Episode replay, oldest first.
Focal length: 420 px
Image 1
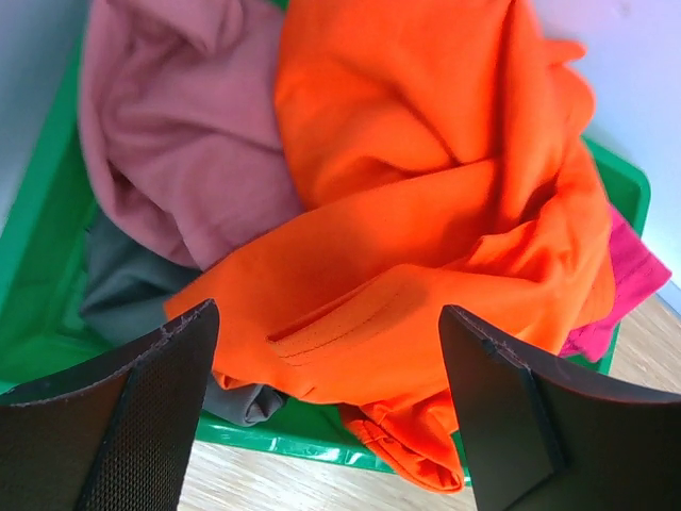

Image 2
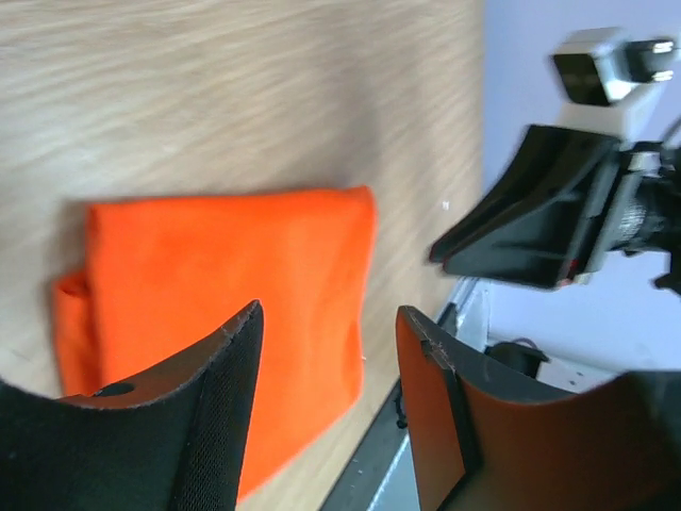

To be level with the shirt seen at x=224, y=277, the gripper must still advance 53 millimetres.
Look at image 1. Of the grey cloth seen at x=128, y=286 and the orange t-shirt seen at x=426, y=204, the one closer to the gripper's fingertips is the orange t-shirt.
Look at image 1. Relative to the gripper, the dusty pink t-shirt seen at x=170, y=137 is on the left.
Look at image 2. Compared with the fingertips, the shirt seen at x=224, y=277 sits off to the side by 59 millimetres left.
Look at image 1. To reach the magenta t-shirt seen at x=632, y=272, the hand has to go right.
